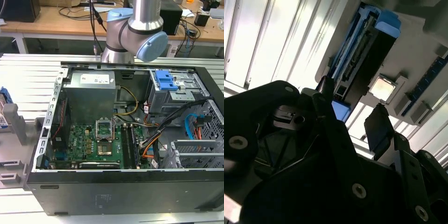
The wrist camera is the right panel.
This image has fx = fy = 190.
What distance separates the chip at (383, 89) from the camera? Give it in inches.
~11.7 inches

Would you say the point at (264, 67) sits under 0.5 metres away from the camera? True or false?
True

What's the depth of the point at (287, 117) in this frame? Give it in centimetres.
~10.1 centimetres

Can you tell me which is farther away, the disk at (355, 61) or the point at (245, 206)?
The disk at (355, 61)

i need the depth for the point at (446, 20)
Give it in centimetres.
~12.9 centimetres

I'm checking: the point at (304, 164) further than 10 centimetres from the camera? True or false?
False

